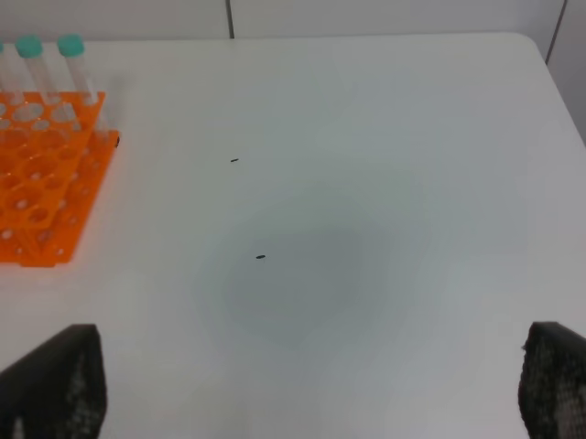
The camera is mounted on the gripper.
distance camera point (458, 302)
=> 0.44 meters.
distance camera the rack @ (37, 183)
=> 0.46 meters.
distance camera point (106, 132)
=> 0.55 meters.
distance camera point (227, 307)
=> 0.44 meters.
